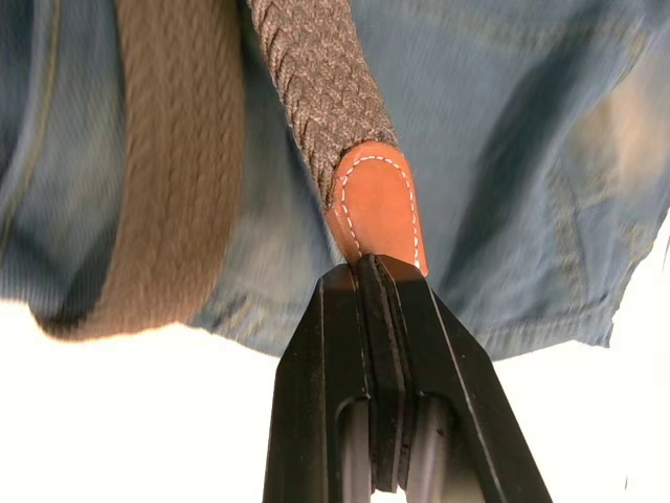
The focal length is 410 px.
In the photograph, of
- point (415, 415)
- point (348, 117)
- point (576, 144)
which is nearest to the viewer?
point (415, 415)

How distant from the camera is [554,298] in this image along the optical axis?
24.7cm

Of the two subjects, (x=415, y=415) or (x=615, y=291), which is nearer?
(x=415, y=415)

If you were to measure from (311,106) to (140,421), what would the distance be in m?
0.166

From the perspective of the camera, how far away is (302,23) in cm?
9.9

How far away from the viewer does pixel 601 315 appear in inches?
10.90

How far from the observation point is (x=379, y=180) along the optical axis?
9.5 centimetres

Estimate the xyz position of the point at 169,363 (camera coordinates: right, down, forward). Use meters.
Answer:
(-0.075, 0.052, 0.184)

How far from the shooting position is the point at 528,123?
0.210 m

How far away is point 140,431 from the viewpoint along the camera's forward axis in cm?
18.6

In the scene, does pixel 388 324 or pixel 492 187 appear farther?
pixel 492 187

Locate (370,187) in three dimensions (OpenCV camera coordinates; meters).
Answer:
(0.008, -0.014, 0.094)

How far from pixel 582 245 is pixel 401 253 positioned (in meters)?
0.201

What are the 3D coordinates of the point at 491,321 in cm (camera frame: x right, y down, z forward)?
(8.8, 4.2, 23.1)

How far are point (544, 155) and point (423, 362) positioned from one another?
0.188 metres

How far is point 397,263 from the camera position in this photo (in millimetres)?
87

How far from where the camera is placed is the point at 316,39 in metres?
0.099

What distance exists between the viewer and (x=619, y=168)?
25.2cm

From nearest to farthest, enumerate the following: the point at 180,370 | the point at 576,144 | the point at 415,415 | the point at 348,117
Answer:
the point at 415,415 → the point at 348,117 → the point at 180,370 → the point at 576,144

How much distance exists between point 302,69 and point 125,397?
0.160 m

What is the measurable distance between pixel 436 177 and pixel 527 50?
0.079 metres

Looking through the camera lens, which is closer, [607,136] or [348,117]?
[348,117]

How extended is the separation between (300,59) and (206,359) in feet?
0.481
